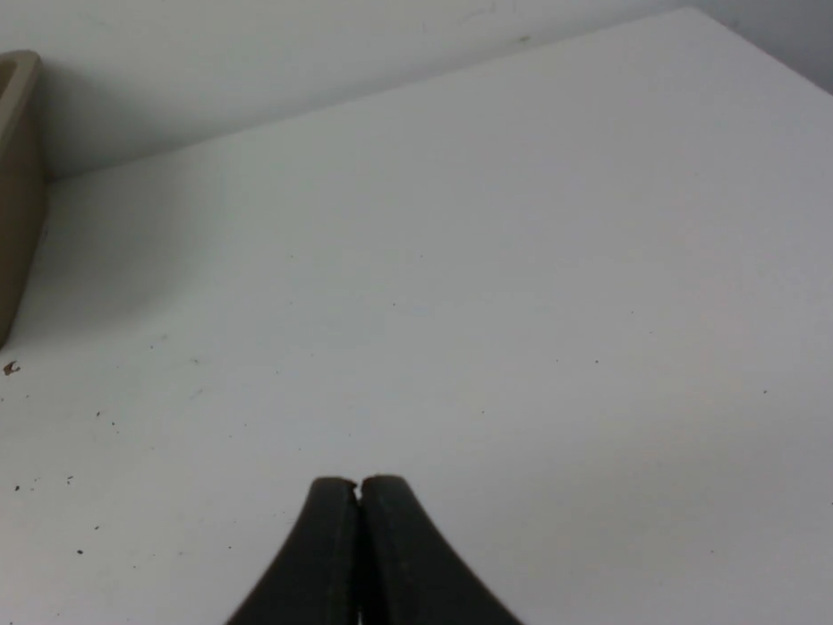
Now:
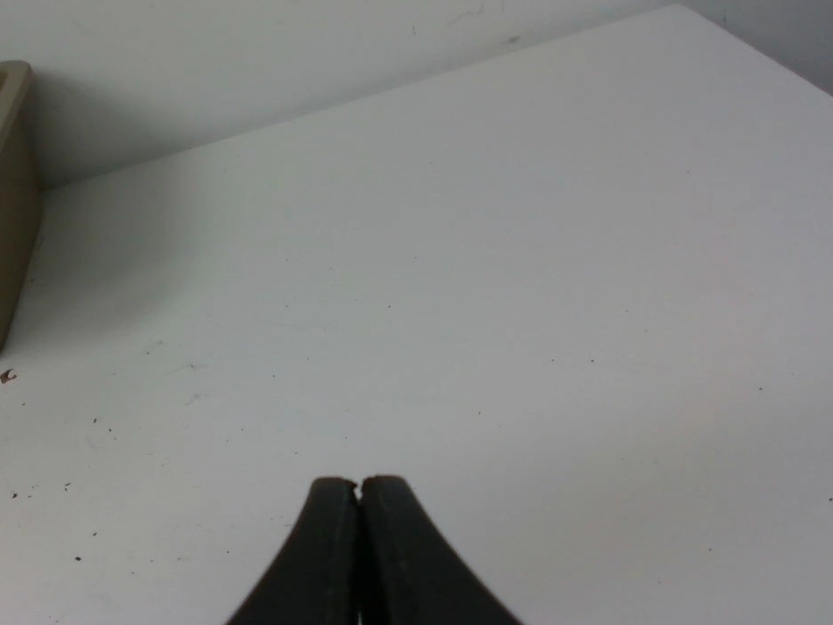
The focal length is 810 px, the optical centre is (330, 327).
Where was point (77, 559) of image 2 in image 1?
[79, 552]
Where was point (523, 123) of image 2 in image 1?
[532, 122]
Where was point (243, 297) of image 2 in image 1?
[248, 293]
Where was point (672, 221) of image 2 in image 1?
[681, 224]
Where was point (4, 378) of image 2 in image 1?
[7, 370]
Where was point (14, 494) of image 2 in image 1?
[17, 487]
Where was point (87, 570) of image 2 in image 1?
[87, 565]
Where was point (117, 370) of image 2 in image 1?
[121, 364]
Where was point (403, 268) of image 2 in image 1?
[409, 266]
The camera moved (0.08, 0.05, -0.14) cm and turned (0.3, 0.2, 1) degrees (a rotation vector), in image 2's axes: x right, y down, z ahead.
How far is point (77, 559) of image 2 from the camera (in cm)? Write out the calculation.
Match in image 1: (79, 552)
Lens distortion: small
Corrected for the turn = (79, 552) rotated by (-0.3, -0.2, -1) degrees = (80, 561)
Disparity in x = 80 − 77 = 3 px, too small to triangulate
Depth by eye ≈ 31.3 cm
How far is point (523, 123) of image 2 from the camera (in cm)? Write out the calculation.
Match in image 1: (532, 122)
Lens distortion: small
Corrected for the turn = (532, 122) rotated by (-0.3, -0.2, -1) degrees = (525, 123)
Disparity in x = 525 − 523 = 2 px, too small to triangulate
Depth by eye ≈ 48.4 cm
